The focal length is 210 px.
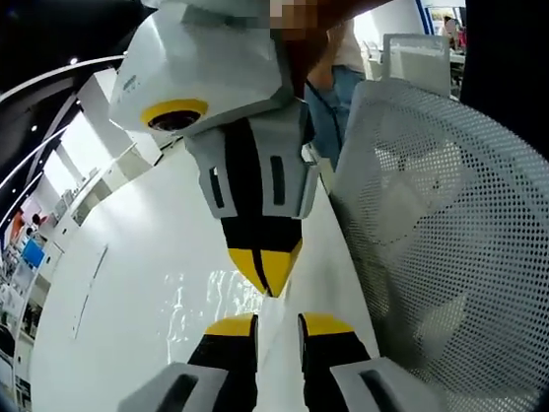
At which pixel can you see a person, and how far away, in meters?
(339, 69), 0.499 meters

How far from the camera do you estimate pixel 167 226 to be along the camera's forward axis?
1.291ft

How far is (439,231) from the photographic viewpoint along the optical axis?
11.3 centimetres

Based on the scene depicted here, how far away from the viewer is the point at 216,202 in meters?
0.14

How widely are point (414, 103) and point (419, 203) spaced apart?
8.6 centimetres

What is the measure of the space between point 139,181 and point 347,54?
897 millimetres

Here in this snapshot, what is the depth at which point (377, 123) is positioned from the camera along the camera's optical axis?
18.7 centimetres

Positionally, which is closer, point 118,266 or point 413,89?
point 413,89

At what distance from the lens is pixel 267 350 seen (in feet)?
0.54

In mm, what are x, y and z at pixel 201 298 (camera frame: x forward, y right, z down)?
(235, -93, 115)

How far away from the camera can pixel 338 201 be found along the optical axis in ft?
0.92

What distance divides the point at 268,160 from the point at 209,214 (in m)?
0.28

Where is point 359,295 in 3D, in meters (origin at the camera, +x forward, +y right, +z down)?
(0.175, 0.081, 0.084)

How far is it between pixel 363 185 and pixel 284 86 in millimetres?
176

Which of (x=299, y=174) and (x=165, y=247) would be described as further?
(x=165, y=247)

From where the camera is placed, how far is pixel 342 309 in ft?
0.56

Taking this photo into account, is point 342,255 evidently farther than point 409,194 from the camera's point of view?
Yes

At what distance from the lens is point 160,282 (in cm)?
27.9

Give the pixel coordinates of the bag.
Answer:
[206,301]
